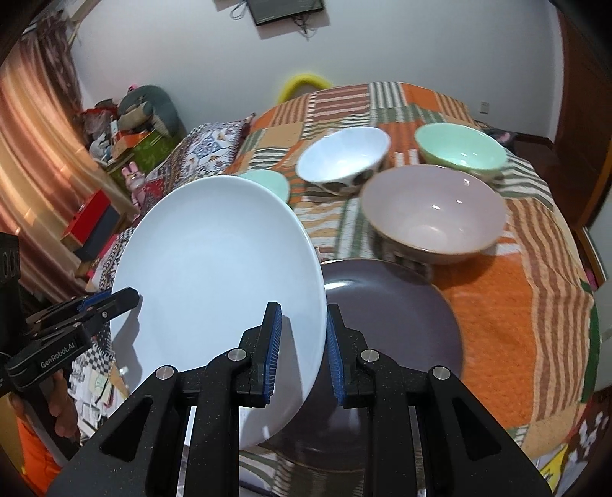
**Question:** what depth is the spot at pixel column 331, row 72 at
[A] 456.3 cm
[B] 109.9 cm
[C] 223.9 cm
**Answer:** B

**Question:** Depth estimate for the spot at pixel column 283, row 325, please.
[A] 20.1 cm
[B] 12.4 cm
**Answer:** B

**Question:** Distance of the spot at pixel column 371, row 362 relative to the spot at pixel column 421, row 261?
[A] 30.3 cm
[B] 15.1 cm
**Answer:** B

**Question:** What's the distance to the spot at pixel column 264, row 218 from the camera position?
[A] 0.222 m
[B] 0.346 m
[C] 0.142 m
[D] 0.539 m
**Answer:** C

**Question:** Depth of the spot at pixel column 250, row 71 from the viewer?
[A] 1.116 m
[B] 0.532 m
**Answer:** A

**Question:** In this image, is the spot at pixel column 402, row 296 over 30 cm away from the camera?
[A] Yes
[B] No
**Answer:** B

